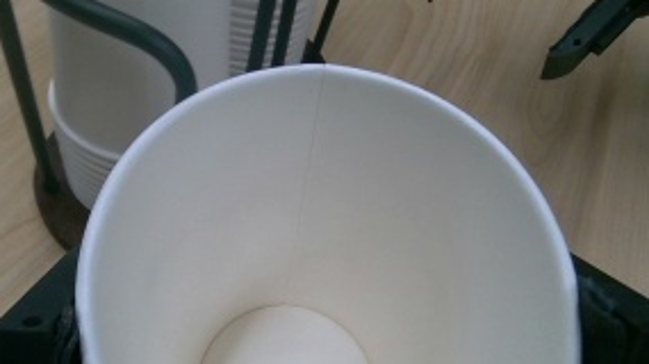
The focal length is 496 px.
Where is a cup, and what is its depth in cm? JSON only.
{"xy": [326, 281], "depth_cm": 12.6}
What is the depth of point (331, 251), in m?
0.12
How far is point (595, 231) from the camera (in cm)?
29.6
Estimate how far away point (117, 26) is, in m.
0.12
